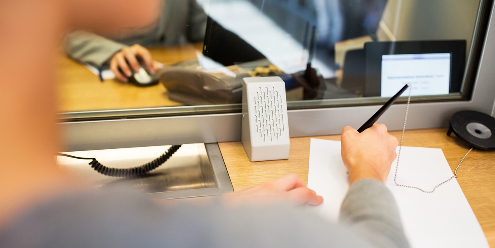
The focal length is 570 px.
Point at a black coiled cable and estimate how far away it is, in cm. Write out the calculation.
Position in the image: (128, 170)
Opposite edges: (57, 154), (180, 146)
Apparent size = √((180 - 57)² + (154 - 146)²) = 123 px
Real size ≈ 22.6 cm
Distance = focal length × real size / apparent size = 570 × 22.6 / 123 = 104.7 cm
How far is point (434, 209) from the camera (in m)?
0.901
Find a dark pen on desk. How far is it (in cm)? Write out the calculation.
Position in the image: (382, 109)
Opposite edges: (359, 132), (408, 83)
Apparent size = √((408 - 359)² + (132 - 83)²) = 69 px
Real size ≈ 11.9 cm
Distance = focal length × real size / apparent size = 570 × 11.9 / 69 = 98.3 cm
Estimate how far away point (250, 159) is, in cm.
101.2
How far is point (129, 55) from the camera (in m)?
1.058
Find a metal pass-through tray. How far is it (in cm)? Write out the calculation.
Position in the image: (163, 178)
Opposite edges: (57, 162), (227, 174)
Apparent size = √((227 - 57)² + (174 - 162)²) = 170 px
Real size ≈ 31.8 cm
Distance = focal length × real size / apparent size = 570 × 31.8 / 170 = 106.6 cm
